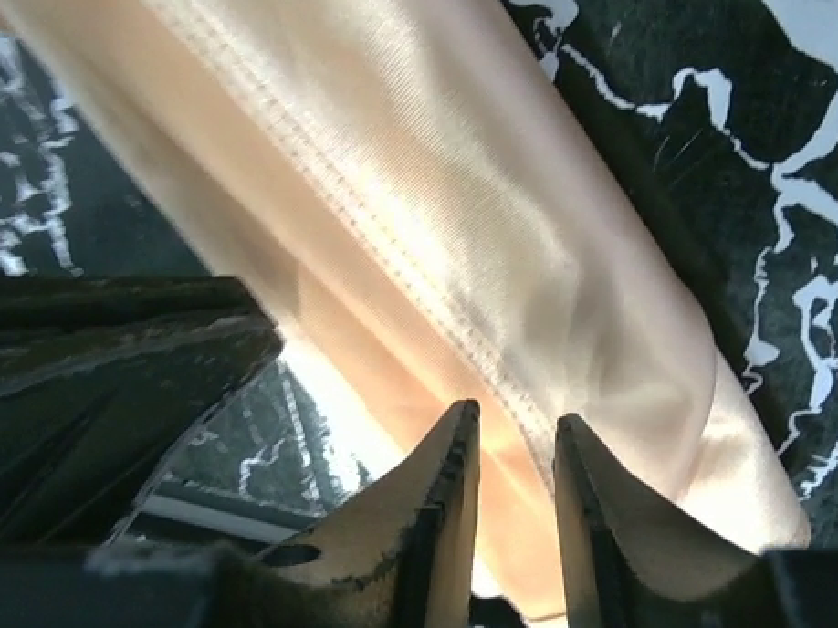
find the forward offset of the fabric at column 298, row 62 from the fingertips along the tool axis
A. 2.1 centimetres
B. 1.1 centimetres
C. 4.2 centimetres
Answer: C.
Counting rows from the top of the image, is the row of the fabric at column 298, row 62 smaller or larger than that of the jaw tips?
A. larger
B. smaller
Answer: B.
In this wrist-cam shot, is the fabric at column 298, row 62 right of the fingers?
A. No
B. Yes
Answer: A.
